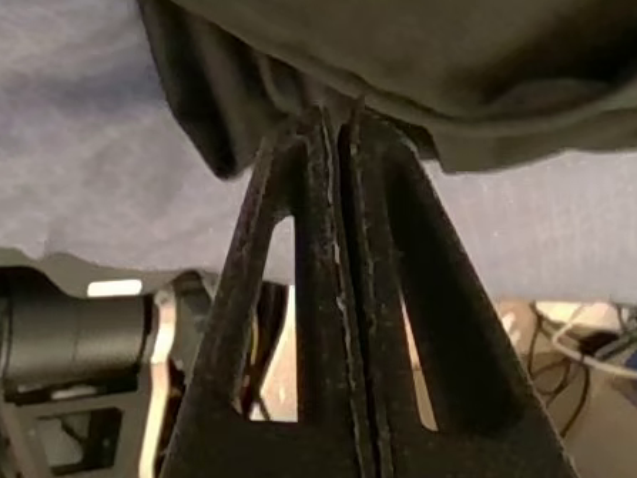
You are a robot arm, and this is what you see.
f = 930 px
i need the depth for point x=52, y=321 0.740 m
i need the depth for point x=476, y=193 0.312 m
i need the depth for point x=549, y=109 0.220 m
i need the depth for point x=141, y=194 0.228 m
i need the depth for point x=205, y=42 0.187 m
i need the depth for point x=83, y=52 0.187 m
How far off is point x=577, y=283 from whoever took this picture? 0.384 m
